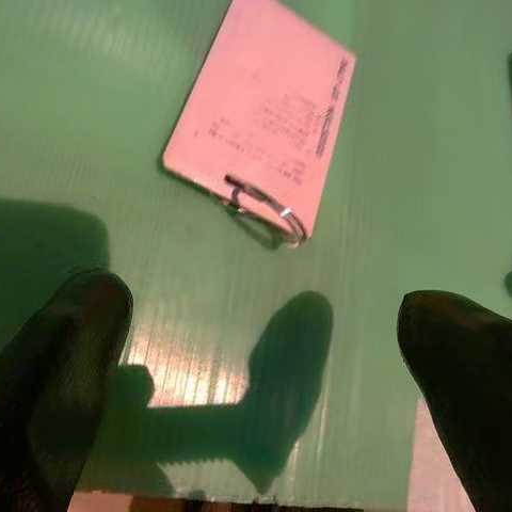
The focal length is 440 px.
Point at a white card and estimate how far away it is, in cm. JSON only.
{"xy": [260, 112], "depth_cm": 13.4}
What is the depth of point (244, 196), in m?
0.126
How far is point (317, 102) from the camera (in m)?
0.145
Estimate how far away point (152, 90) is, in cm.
12.5
